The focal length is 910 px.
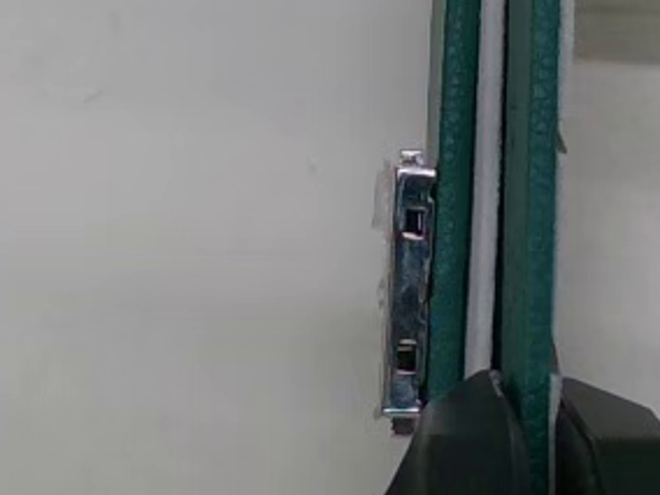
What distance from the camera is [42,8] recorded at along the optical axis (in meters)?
0.177

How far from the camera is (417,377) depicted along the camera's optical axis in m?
0.099

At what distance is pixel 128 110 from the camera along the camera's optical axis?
173mm

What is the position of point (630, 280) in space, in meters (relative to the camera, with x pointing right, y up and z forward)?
(0.038, -0.004, 0.111)

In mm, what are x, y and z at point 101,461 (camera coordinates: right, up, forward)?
(-39, -37, 161)

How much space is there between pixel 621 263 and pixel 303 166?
0.073m

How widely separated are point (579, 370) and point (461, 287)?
0.022m

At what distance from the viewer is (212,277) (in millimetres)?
166

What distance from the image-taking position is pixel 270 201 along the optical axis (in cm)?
16.8

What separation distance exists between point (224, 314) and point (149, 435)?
0.080 feet

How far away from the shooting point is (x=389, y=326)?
0.336 feet

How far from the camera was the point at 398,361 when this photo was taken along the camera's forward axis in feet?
0.334

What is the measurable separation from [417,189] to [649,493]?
1.83 inches

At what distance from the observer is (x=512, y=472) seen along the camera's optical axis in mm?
69

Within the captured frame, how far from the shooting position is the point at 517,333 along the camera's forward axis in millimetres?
93

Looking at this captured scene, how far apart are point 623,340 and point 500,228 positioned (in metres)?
0.024

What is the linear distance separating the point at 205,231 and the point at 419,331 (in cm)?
7.5

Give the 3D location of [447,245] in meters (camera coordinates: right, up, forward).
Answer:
(0.013, 0.000, 0.099)
